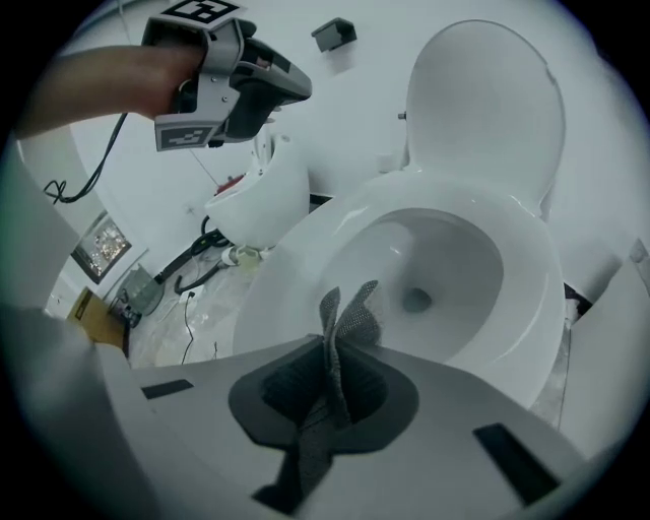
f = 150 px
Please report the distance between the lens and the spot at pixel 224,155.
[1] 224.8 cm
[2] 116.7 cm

2

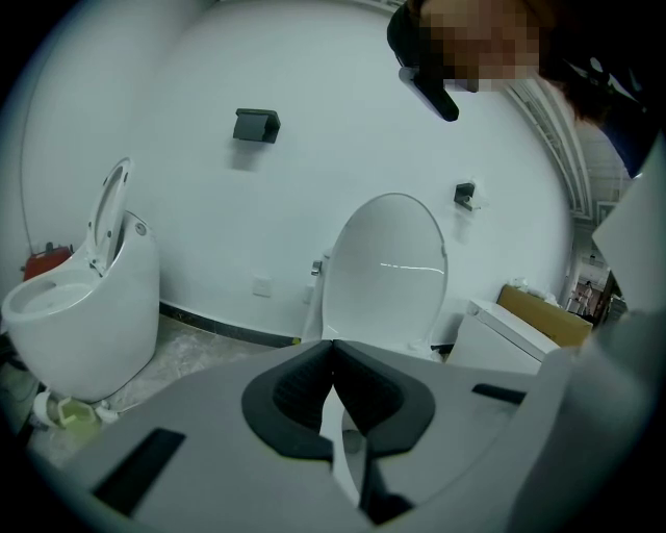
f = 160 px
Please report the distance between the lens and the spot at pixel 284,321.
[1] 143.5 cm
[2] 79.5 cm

2

